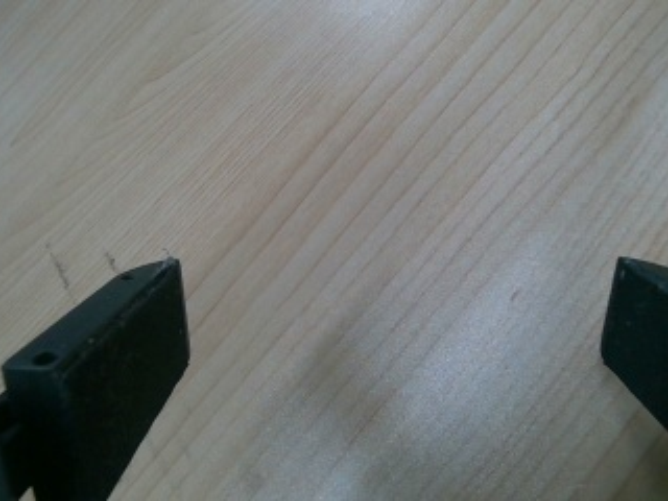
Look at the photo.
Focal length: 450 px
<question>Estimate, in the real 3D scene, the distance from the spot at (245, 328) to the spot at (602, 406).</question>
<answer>distance from the spot at (245, 328) to the spot at (602, 406) is roughly 0.096 meters</answer>
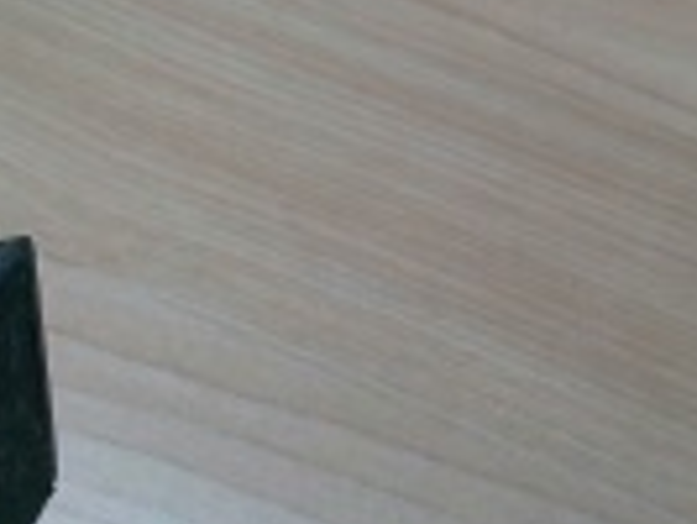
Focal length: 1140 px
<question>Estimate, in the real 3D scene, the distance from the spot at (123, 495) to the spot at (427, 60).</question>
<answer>distance from the spot at (123, 495) to the spot at (427, 60) is roughly 0.106 meters</answer>
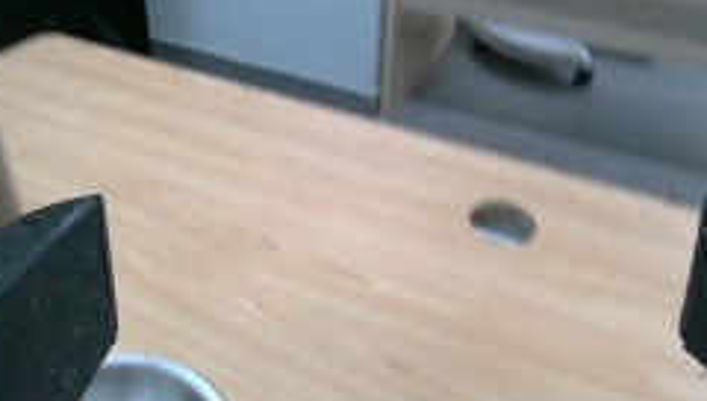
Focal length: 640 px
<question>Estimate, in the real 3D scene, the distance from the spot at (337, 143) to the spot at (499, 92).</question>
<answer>distance from the spot at (337, 143) to the spot at (499, 92) is roughly 1.479 meters</answer>
